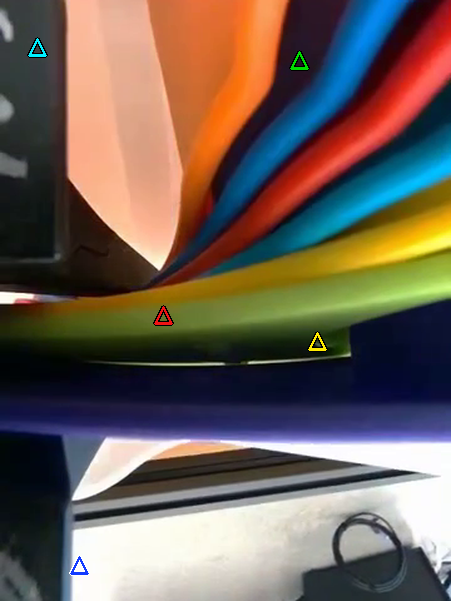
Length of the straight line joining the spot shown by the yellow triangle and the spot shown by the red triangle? Measured point to point, the spot shown by the yellow triangle and the spot shown by the red triangle are 2.4 centimeters apart.
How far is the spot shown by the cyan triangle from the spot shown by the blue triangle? Between the spot shown by the cyan triangle and the spot shown by the blue triangle, the distance is 202.5 centimeters.
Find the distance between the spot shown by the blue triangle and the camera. The z-distance from the camera to the spot shown by the blue triangle is 165.3 centimeters.
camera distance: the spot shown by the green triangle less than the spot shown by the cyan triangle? No
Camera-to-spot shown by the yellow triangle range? Along the camera's viewing axis, the spot shown by the yellow triangle is 6.3 centimeters out.
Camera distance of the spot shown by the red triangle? Along the camera's viewing axis, the spot shown by the red triangle is 6.0 centimeters out.
